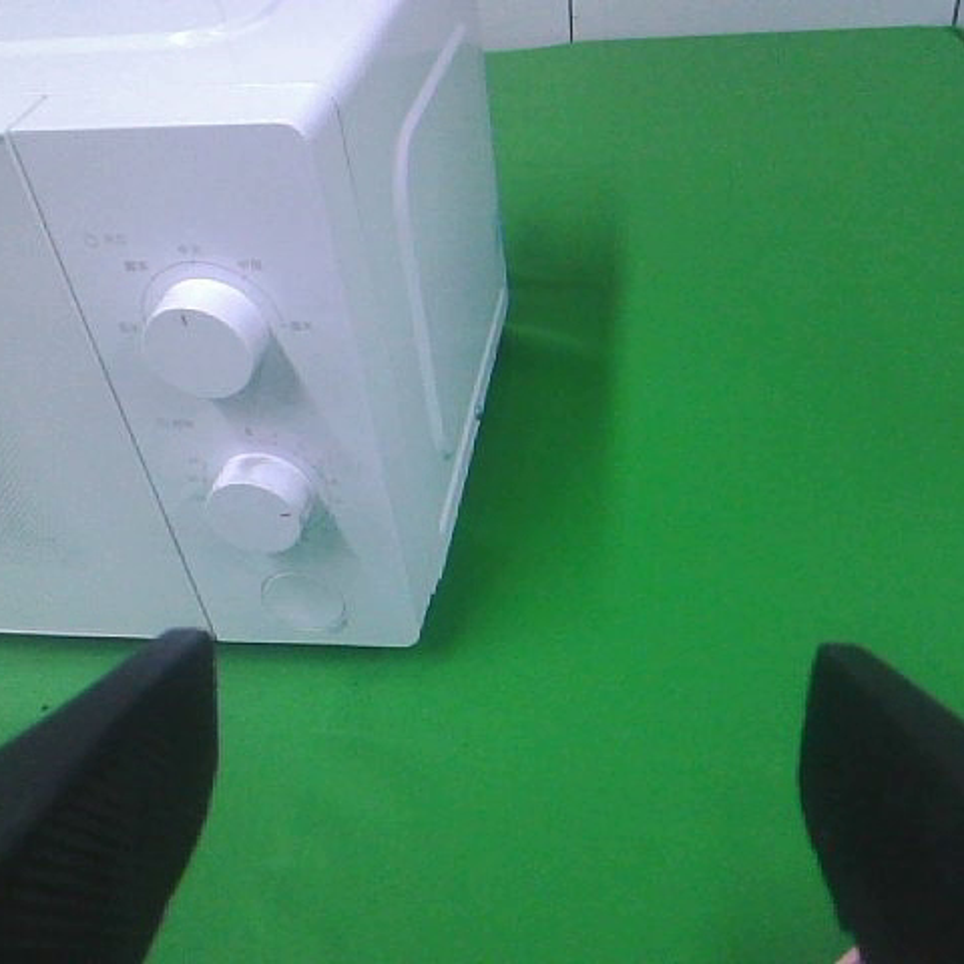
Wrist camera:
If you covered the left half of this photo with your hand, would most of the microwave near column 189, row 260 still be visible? No.
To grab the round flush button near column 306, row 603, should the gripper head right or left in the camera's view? Left.
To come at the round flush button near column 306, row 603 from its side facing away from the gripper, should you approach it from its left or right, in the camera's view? Left.
